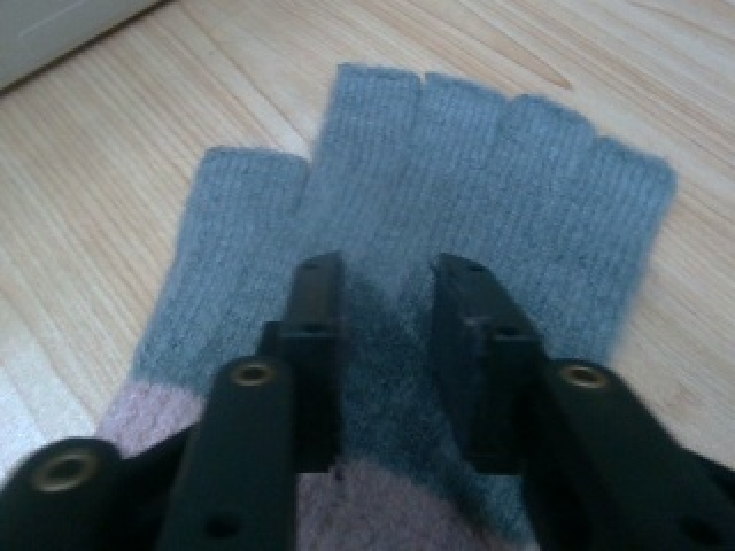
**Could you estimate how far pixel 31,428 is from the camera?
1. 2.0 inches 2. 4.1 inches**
2.

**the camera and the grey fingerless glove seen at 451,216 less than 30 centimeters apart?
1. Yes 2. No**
1.

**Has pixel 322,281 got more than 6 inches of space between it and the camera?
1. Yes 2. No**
2.

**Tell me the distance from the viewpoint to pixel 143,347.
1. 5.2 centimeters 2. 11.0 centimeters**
2.

